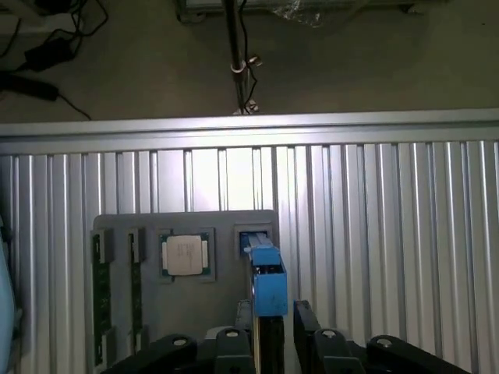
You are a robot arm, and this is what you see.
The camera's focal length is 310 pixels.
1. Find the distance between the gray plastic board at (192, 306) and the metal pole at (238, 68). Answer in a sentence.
The straight-line distance between the gray plastic board at (192, 306) and the metal pole at (238, 68) is 384 mm.
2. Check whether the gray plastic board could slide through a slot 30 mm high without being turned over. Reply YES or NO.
YES.
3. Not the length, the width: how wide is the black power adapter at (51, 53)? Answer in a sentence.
Width-wise, the black power adapter at (51, 53) comes in at 92 mm.
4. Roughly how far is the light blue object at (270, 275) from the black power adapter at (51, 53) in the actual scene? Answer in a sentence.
A string stretched from the light blue object at (270, 275) to the black power adapter at (51, 53) would measure 1390 mm.
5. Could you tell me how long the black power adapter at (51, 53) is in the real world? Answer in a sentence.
The length of the black power adapter at (51, 53) is about 192 mm.
